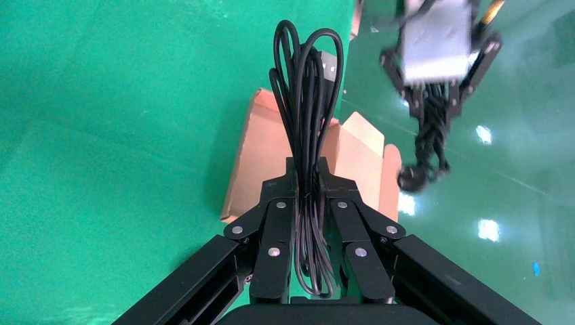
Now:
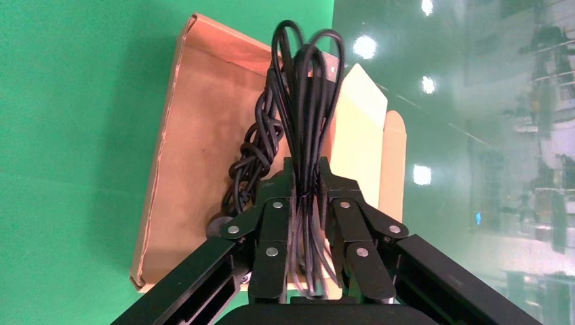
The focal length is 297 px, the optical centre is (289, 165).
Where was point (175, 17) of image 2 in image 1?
[251, 88]
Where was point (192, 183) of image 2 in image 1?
[255, 176]
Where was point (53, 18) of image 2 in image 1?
[197, 92]
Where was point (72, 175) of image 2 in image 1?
[199, 165]
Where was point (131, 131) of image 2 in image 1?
[226, 145]
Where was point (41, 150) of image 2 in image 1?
[188, 152]
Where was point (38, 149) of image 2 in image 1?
[187, 151]
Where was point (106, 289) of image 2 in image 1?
[209, 224]
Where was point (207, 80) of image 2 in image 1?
[266, 121]
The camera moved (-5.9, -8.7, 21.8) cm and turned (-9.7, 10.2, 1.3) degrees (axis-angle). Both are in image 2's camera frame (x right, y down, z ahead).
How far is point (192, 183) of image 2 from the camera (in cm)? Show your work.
Match in image 1: (255, 176)
Lens distortion: small
Without the rotation = (255, 176) rotated by (9.7, -10.2, -1.3) degrees = (199, 126)
Disparity in y = 126 - 183 = -57 px
Pixels from centre = 126 - 165 = -39 px
Depth = (focal length * move down - pixels from centre * move ahead) / disparity = (297 * (-8.7) - (-39) * 21.8) / (-57) = (-2583.9 - (-850.2)) / (-57) = -1733.7 / (-57) = 30.4 cm
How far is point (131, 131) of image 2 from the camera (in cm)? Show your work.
Match in image 1: (226, 145)
Lens distortion: small
Without the rotation = (226, 145) rotated by (9.7, -10.2, -1.3) degrees = (164, 93)
Disparity in y = 93 - 131 = -38 px
Pixels from centre = 93 - 165 = -72 px
Depth = (focal length * move down - pixels from centre * move ahead) / disparity = (297 * (-8.7) - (-72) * 21.8) / (-38) = (-2583.9 - (-1569.6)) / (-38) = -1014.3 / (-38) = 26.7 cm
